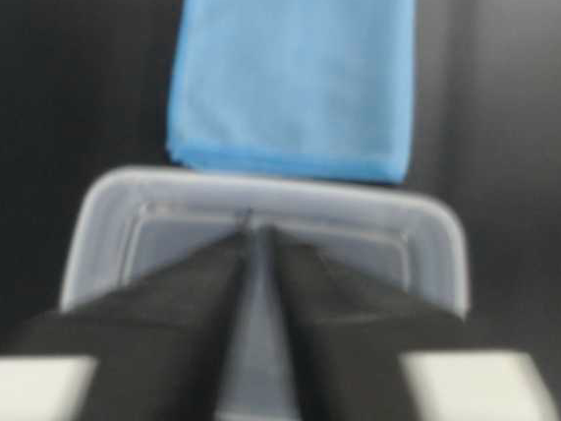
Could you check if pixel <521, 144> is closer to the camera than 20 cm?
no
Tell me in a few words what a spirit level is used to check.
Whether a surface is level
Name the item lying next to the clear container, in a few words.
A folded blue cloth
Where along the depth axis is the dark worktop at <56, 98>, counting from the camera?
around 38.0 cm
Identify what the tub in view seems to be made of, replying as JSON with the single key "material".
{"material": "plastic"}
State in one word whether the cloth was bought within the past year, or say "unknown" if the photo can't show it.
Unknown
